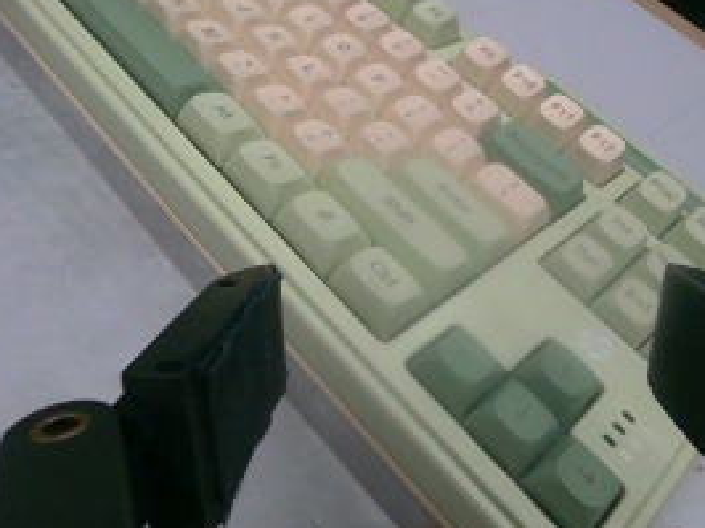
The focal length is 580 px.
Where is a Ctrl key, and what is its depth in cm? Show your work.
Location: (375, 285)
Edges: (351, 259), (408, 322)
Apparent size = √((408 − 351)² + (322 − 259)²) = 85 px
Actual size ≈ 2.2 cm
Distance from the camera = focal length × actual size / apparent size = 580 × 2.2 / 85 = 15.0 cm
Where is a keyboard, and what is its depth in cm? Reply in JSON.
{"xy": [351, 141], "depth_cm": 18.0}
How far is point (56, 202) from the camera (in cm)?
16.5
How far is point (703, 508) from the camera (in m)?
0.168
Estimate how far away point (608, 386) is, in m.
0.153
